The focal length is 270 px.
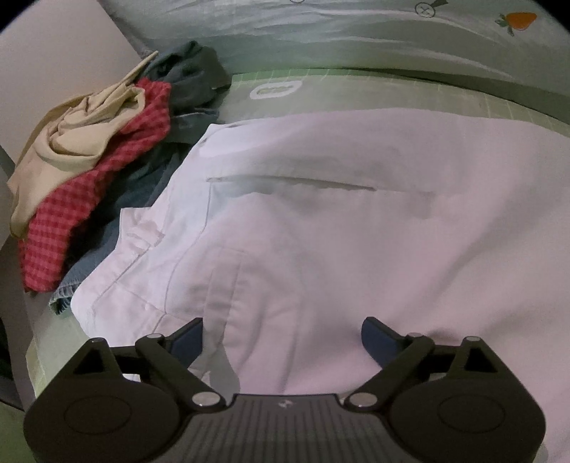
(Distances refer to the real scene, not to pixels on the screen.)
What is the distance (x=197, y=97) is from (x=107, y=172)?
0.216 metres

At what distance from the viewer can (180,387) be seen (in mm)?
62

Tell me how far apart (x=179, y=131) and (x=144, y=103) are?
0.068 meters

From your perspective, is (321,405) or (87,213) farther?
(87,213)

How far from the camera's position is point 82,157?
0.224m

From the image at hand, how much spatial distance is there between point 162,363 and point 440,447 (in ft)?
0.267

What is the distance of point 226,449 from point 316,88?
424 millimetres

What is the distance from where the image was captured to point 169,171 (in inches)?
11.80

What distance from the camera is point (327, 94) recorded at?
32.2cm

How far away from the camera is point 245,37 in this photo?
34.0cm

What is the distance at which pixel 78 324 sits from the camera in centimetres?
21.7

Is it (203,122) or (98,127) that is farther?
(203,122)

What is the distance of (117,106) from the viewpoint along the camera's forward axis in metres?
0.257

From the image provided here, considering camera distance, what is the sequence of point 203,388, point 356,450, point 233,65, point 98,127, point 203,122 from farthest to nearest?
point 233,65 → point 203,122 → point 98,127 → point 203,388 → point 356,450

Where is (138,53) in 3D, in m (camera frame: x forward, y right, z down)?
(0.402, -0.350, -0.473)

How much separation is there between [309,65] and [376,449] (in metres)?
0.489

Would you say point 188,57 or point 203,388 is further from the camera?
point 188,57

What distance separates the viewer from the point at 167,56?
312 millimetres

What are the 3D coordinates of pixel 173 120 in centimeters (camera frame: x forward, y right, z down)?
(28.2, -14.6, -17.3)

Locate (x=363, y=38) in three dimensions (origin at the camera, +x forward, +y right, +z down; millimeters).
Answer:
(275, 113, -318)

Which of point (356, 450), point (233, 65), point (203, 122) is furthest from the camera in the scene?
point (233, 65)

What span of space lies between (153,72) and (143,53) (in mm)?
227

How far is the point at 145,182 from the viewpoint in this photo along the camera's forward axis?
0.294 m
